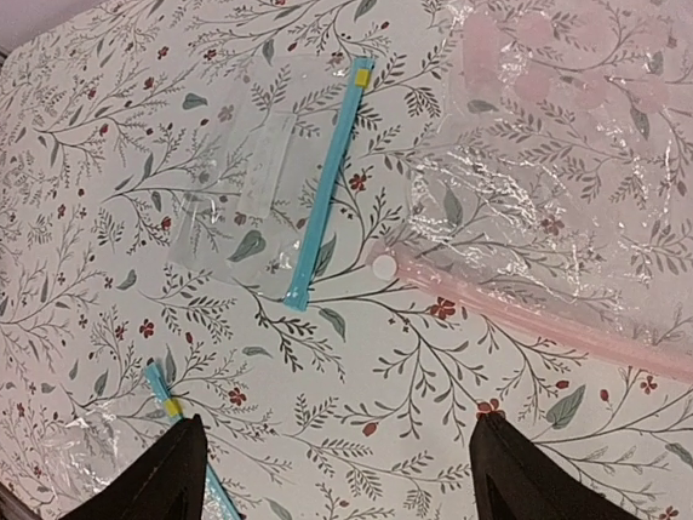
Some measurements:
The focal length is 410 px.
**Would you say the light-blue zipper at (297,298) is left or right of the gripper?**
left

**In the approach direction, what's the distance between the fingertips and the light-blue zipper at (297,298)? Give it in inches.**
7.0 in

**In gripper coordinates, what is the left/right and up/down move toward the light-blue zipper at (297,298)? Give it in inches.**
left 1.0 in / down 3.2 in

